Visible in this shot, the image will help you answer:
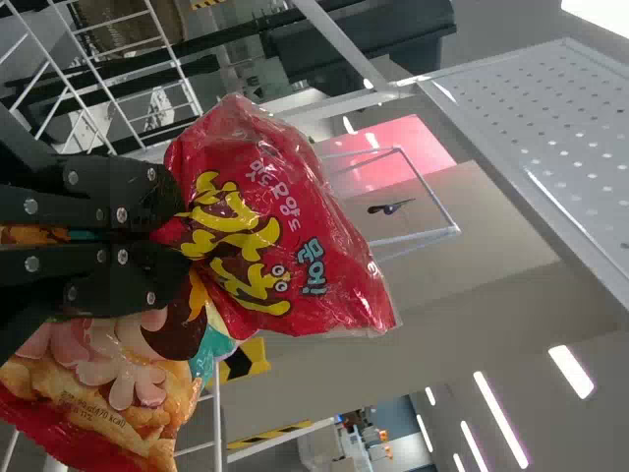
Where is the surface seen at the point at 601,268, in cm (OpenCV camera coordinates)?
(17.7, 2.2, 24.0)

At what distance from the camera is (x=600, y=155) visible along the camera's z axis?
12.12 inches

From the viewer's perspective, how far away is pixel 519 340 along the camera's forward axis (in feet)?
5.719

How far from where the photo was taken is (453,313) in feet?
4.763

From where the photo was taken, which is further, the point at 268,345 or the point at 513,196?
the point at 268,345

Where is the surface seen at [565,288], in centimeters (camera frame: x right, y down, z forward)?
(96.9, 21.6, 150.9)

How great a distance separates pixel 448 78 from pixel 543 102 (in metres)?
0.106

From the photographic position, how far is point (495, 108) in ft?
1.232

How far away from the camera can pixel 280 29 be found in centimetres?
148.7

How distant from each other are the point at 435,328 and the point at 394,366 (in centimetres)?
27.2

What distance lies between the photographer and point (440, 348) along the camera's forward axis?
1.625 metres

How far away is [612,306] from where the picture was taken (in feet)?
0.749

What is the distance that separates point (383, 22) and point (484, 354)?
4.913ft

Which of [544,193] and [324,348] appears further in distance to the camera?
[324,348]

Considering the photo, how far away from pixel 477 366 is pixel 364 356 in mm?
668

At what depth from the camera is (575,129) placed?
335 millimetres

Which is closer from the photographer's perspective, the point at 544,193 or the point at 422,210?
the point at 544,193

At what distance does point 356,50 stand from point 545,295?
1.467 meters

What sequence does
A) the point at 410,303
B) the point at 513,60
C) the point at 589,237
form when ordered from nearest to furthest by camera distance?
1. the point at 589,237
2. the point at 513,60
3. the point at 410,303

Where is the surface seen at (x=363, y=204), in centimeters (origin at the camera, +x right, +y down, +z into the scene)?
(20.5, -13.8, 180.1)

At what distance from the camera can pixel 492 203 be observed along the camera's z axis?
1.630 meters

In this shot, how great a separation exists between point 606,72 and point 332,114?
0.926ft

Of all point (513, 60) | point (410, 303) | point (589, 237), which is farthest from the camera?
point (410, 303)
